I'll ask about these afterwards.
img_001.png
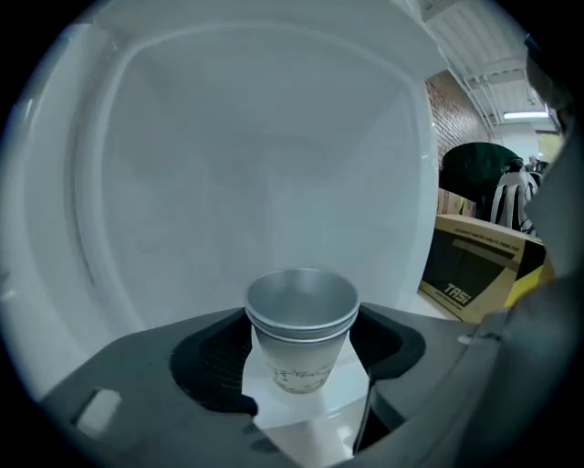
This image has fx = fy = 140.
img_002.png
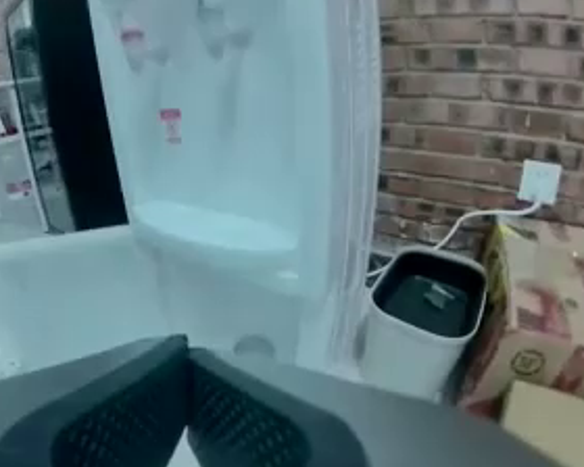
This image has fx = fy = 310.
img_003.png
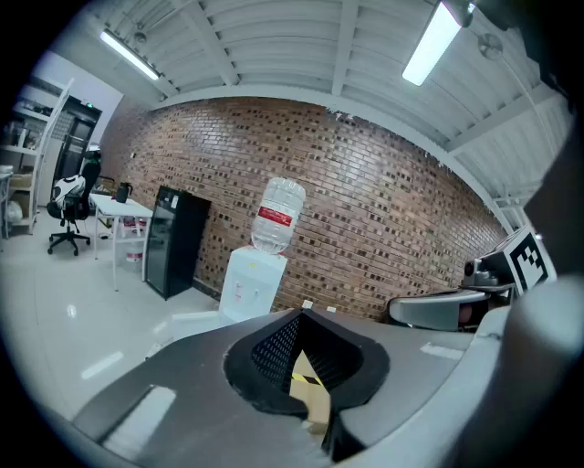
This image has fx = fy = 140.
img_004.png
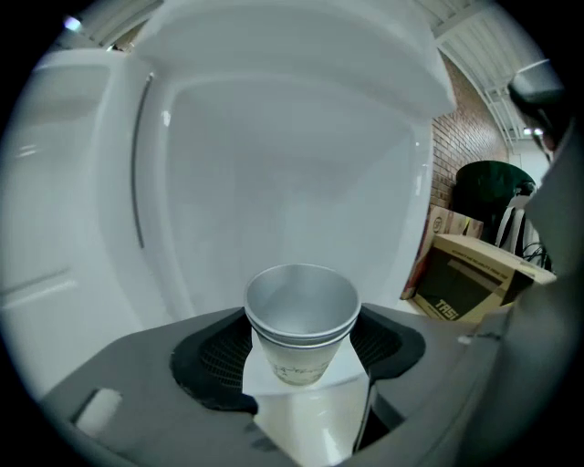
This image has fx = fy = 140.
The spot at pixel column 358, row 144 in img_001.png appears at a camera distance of 22.1 cm.
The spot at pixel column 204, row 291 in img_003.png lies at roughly 133.0 cm from the camera.
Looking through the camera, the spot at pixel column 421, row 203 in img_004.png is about 28.5 cm away.
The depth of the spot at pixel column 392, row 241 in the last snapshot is 29.4 cm.
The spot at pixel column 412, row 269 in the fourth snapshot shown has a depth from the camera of 33.8 cm.
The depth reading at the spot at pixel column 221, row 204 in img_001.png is 20.7 cm.
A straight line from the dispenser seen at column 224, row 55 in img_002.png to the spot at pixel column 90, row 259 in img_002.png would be 37.5 cm long.
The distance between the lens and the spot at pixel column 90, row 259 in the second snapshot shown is 42.6 cm.
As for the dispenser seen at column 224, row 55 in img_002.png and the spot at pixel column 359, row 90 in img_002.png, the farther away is the spot at pixel column 359, row 90 in img_002.png.
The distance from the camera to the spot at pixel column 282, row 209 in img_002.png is 30.5 cm.
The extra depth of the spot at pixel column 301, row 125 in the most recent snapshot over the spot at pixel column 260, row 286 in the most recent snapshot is 11.6 cm.
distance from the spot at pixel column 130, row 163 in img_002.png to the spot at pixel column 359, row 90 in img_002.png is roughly 29.3 cm
